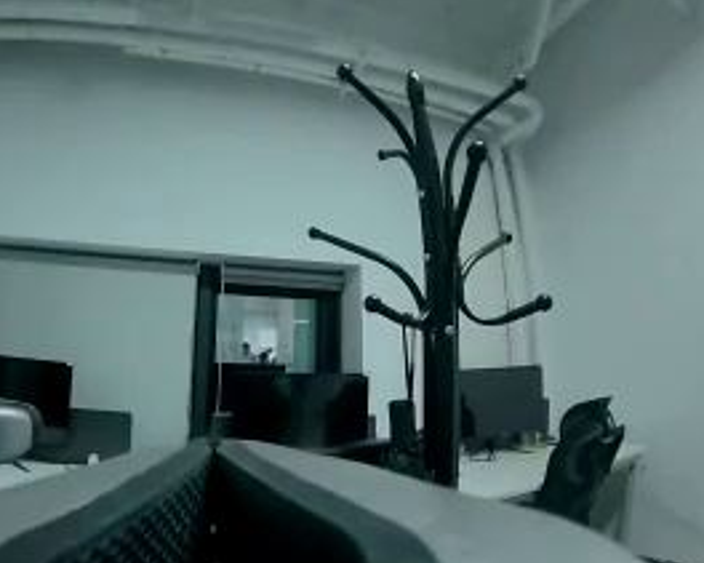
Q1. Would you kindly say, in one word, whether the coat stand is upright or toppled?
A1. Upright

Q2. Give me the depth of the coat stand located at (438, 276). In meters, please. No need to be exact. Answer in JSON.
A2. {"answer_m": 0.6}

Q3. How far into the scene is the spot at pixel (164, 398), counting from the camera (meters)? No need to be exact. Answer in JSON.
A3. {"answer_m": 1.9}

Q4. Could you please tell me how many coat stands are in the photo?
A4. There is one coat stand.

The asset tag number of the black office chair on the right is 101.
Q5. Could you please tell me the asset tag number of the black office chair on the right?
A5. It is 101.

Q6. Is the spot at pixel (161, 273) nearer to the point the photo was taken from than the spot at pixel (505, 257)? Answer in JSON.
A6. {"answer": true}

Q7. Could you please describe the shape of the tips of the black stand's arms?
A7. The tips are rounded, like small balls.

